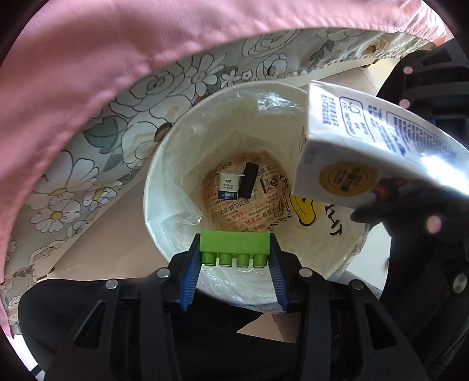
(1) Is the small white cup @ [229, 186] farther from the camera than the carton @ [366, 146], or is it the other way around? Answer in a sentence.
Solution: From the camera's viewpoint, the farther of the small white cup @ [229, 186] and the carton @ [366, 146] is the small white cup.
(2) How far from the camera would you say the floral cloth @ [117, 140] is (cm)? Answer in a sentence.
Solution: From the lens, the floral cloth @ [117, 140] is about 11 cm away.
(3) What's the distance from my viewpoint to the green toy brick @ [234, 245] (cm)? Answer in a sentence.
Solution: The z-distance from the camera to the green toy brick @ [234, 245] is 10 cm.
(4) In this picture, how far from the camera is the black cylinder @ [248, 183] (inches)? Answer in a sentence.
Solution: The black cylinder @ [248, 183] is at a depth of 17 in.
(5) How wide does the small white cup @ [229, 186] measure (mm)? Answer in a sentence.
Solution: The real-world width of the small white cup @ [229, 186] is close to 44 mm.
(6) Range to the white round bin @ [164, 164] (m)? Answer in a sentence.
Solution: The white round bin @ [164, 164] sits 0.18 m from the camera.
